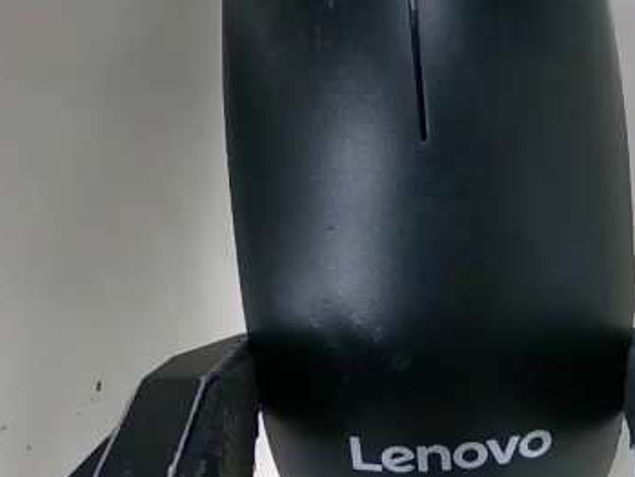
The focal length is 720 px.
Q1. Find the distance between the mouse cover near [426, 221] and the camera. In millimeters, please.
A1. 93

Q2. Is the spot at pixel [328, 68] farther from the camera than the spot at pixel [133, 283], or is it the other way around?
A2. spot at pixel [133, 283]

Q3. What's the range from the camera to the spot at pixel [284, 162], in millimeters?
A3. 101

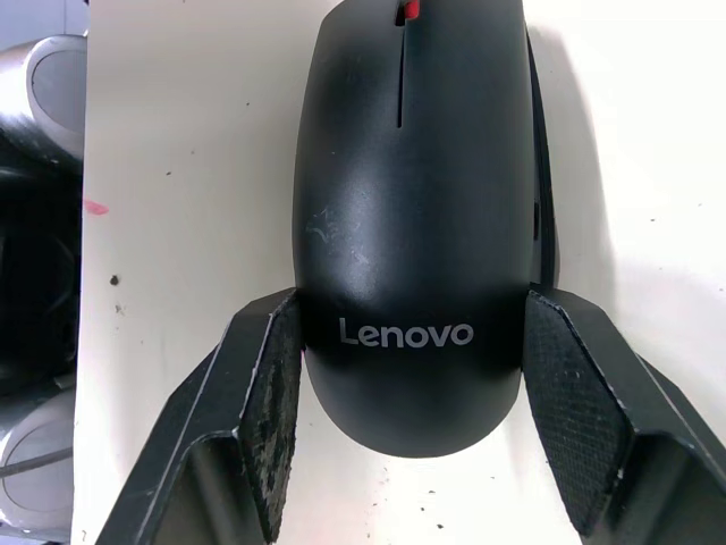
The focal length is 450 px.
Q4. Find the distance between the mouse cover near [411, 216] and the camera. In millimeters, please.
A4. 84

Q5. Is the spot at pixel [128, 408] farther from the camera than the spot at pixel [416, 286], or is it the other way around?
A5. spot at pixel [128, 408]

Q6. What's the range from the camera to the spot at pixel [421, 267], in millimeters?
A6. 83

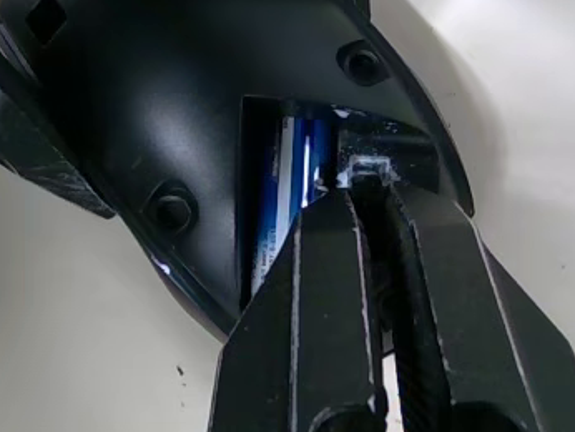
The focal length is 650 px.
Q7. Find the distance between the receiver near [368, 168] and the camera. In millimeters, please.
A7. 112

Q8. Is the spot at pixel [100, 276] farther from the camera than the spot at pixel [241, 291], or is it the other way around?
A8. spot at pixel [100, 276]

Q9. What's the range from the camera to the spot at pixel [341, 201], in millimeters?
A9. 97

